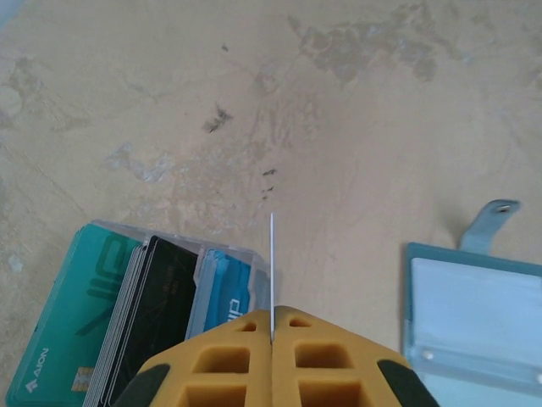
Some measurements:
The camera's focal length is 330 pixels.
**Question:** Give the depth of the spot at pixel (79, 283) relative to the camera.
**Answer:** Looking through the camera, the spot at pixel (79, 283) is about 176 mm away.

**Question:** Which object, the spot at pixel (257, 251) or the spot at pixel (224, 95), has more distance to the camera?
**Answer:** Of the two, the spot at pixel (257, 251) and the spot at pixel (224, 95), the farther is the spot at pixel (224, 95).

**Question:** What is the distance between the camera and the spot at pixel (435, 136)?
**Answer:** The camera is separated from the spot at pixel (435, 136) by 307 mm.

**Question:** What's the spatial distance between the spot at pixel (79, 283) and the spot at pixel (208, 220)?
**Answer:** Straight-line distance, the spot at pixel (79, 283) to the spot at pixel (208, 220): 109 mm.

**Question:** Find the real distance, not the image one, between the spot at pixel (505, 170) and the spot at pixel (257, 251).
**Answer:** The estimated distance from the spot at pixel (257, 251) to the spot at pixel (505, 170) is 232 mm.

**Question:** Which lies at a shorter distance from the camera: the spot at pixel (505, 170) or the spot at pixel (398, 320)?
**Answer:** The nearer to the camera, of the spot at pixel (505, 170) and the spot at pixel (398, 320), is the spot at pixel (398, 320).

